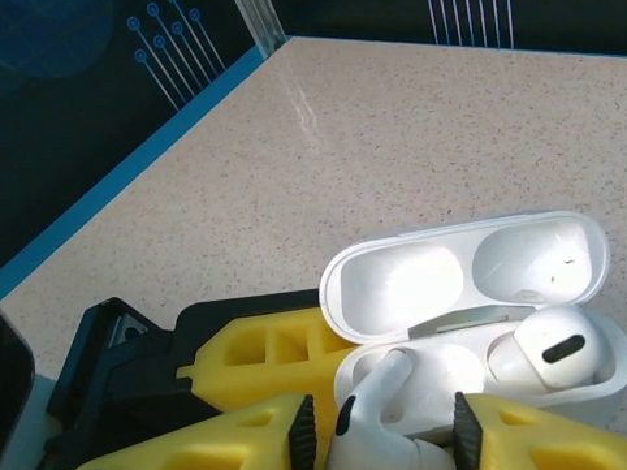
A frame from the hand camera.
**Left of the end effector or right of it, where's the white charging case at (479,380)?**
I'd say right.

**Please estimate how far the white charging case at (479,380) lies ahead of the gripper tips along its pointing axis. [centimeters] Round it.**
1 cm from the fingertips.

